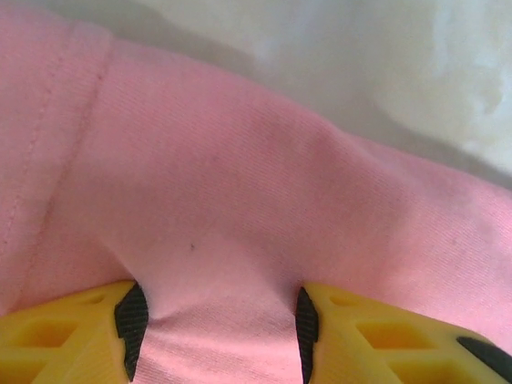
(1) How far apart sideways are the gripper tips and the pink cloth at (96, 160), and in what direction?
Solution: left: 0.027 metres
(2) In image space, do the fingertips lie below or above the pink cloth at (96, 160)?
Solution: below
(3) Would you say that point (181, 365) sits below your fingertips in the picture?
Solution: yes
